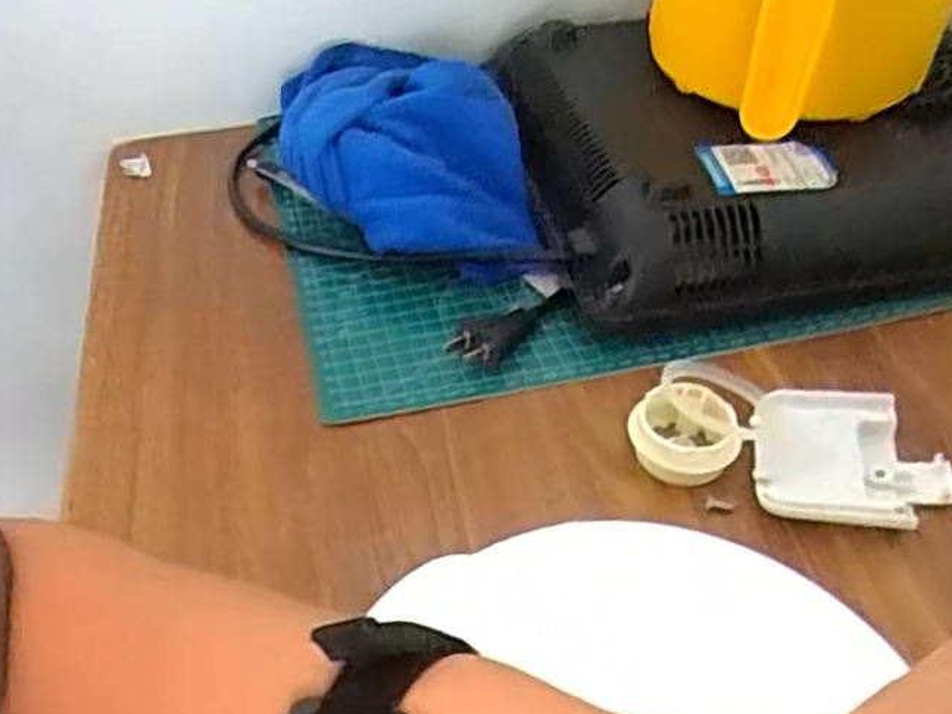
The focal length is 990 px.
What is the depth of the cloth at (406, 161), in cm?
58.5
